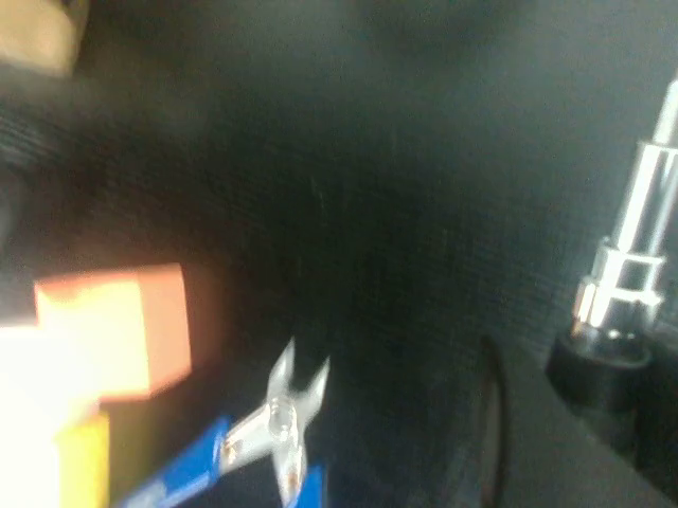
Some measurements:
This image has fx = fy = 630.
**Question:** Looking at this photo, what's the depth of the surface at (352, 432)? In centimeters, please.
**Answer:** 22.3 centimeters

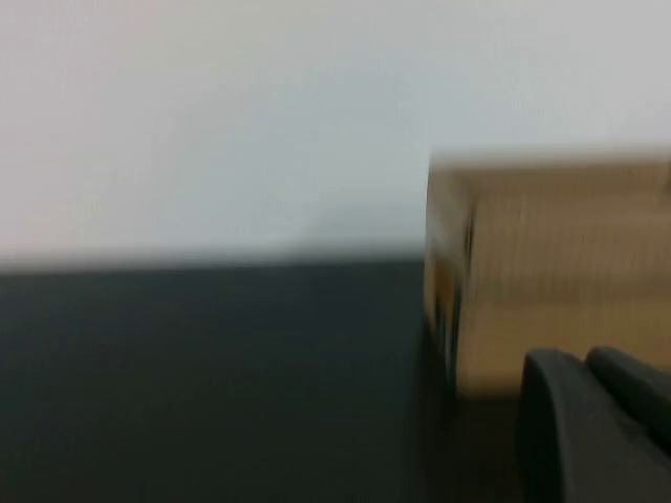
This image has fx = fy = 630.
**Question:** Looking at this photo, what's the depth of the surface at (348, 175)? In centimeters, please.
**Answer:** 57.8 centimeters

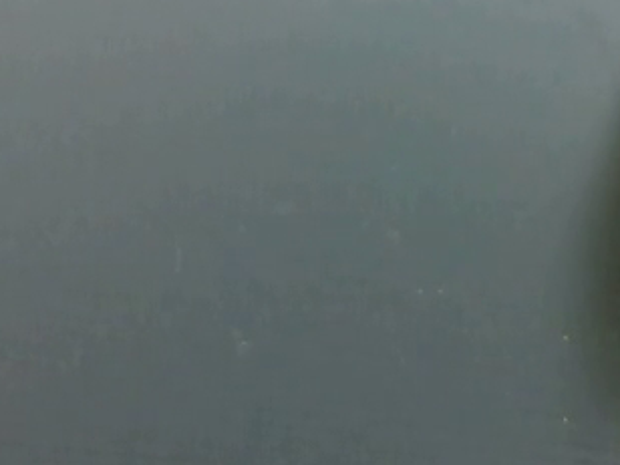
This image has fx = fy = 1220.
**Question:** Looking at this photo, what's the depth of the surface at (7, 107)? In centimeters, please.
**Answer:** 35.9 centimeters

